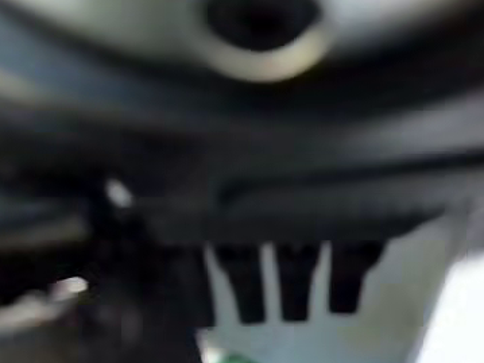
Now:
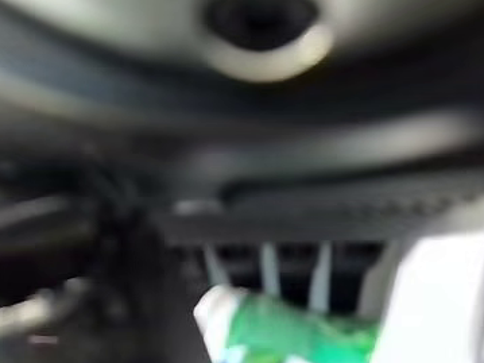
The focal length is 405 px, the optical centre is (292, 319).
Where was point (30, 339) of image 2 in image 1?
moved
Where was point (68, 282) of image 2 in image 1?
on the gripper
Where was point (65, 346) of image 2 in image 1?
on the gripper
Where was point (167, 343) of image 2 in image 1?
on the gripper
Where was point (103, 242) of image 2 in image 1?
on the gripper
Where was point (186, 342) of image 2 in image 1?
on the gripper
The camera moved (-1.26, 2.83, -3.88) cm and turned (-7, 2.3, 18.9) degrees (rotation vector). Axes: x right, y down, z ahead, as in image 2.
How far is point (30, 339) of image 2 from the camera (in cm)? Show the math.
In image 1: it moved, so can't triangulate
Depth ≈ 5.1 cm
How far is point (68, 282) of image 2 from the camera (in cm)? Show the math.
In image 1: it moves with the camera, so can't triangulate
Depth ≈ 5.4 cm
